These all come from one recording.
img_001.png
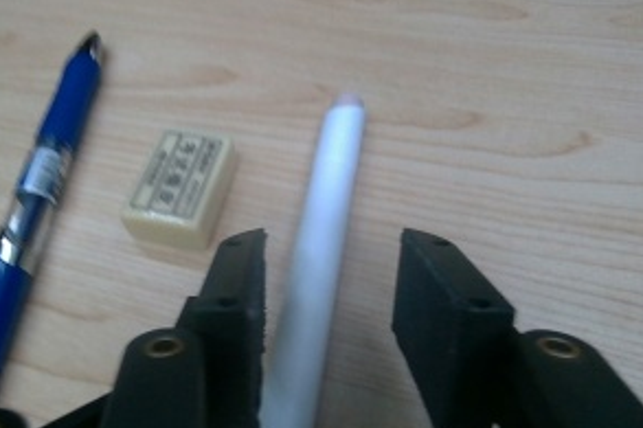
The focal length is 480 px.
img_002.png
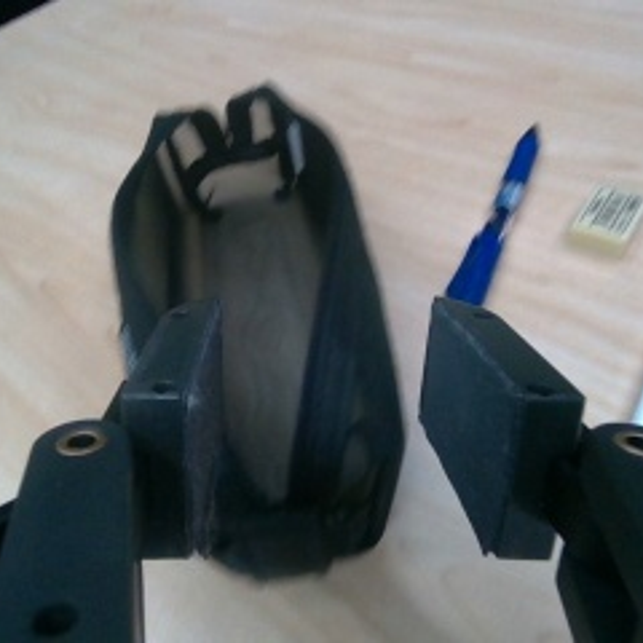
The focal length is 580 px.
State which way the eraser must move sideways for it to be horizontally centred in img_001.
right
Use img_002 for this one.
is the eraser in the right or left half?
right
